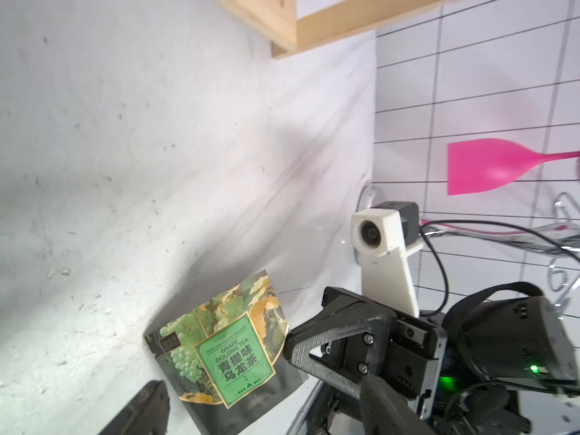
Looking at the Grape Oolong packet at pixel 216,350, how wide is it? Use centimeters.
7.3 cm

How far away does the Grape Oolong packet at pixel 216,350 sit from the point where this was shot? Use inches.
5.9 in

